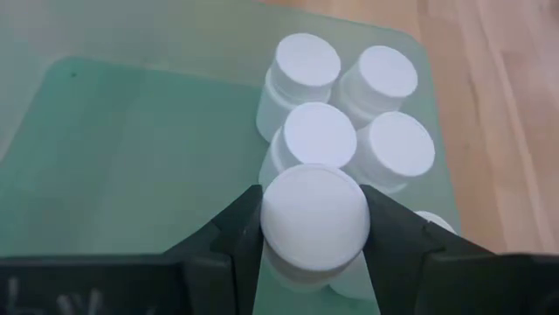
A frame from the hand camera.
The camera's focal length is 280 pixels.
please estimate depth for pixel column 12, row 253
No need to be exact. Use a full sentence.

From the look of it, pixel column 12, row 253 is 15 cm from the camera.

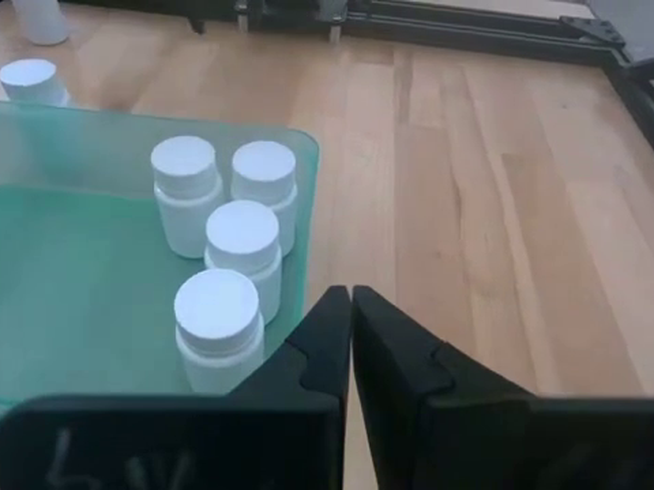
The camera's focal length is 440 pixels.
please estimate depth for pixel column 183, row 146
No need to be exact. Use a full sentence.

From the look of it, pixel column 183, row 146 is 25 cm from the camera.

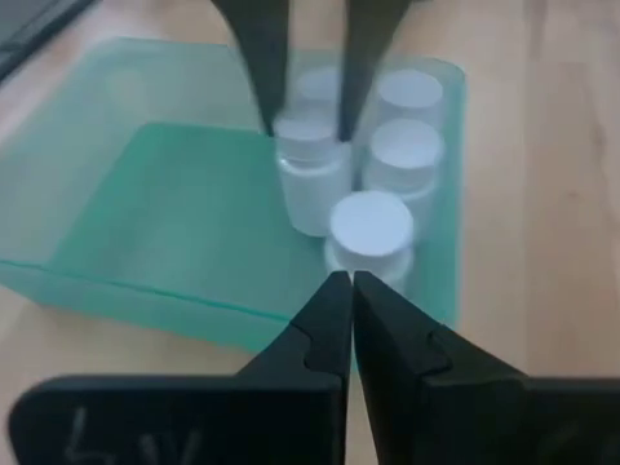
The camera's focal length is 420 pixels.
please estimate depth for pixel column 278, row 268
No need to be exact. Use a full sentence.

From the look of it, pixel column 278, row 268 is 25 cm from the camera.

